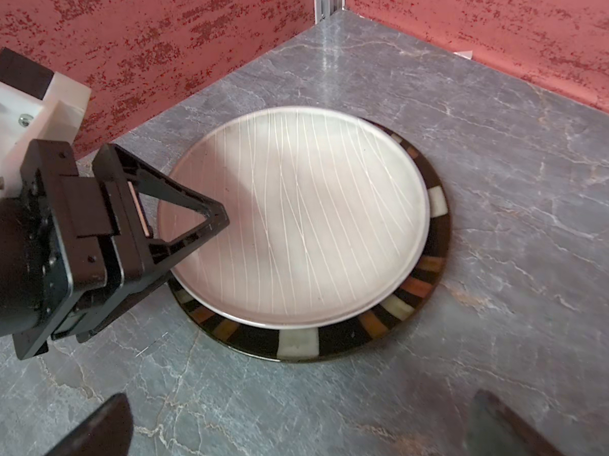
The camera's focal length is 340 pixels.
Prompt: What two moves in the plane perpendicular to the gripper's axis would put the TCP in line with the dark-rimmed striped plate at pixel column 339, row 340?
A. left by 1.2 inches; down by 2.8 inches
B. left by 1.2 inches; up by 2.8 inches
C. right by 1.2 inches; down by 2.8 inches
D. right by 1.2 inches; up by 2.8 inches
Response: C

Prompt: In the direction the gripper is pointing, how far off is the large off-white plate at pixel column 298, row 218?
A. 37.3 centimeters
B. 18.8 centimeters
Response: B

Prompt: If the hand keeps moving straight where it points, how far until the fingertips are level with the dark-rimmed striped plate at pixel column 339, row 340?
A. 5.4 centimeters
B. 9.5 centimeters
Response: B

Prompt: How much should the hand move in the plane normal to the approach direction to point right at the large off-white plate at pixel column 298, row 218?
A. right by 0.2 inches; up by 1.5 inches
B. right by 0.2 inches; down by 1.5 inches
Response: B

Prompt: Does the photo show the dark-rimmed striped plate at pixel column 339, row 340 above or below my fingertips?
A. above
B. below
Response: A

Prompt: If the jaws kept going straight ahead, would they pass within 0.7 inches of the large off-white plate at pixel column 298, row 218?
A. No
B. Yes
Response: A

